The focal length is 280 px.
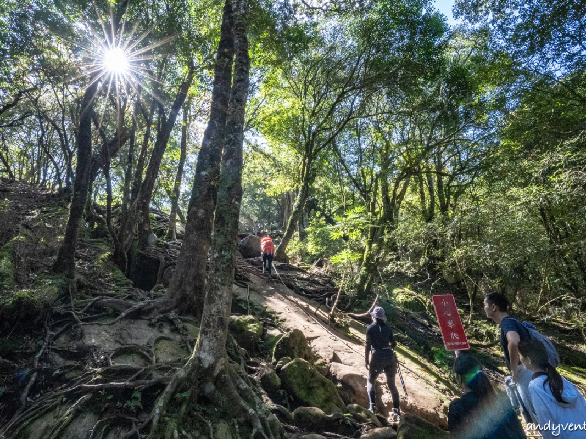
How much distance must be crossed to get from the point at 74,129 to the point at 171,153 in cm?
496

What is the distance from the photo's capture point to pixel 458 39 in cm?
1525

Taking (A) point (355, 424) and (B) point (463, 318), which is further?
(B) point (463, 318)

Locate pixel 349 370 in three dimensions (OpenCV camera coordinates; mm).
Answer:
(1265, 3391, 6312)

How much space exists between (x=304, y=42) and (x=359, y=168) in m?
6.66

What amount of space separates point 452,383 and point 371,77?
38.4 feet

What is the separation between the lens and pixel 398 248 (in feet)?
41.9

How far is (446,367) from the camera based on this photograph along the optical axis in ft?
31.0

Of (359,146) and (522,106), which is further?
(359,146)

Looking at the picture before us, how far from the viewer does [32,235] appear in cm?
685

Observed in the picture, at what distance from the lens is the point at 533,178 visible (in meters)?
9.71

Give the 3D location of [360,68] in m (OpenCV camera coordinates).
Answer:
(2.93, -6.65, 12.35)

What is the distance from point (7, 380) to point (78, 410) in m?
1.17

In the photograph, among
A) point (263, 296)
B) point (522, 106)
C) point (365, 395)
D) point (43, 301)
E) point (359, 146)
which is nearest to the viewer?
point (43, 301)

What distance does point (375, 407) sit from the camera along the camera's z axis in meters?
5.24

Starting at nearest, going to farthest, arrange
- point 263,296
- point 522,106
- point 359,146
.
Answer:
point 263,296
point 522,106
point 359,146

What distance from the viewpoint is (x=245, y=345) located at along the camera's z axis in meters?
6.19

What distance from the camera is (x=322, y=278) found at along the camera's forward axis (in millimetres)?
13730

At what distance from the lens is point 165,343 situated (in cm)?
486

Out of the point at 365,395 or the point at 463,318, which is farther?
the point at 463,318

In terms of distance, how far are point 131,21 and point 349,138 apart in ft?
36.4

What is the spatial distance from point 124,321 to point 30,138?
23.1 m

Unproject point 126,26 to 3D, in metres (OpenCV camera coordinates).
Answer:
(-4.71, -5.47, 7.82)
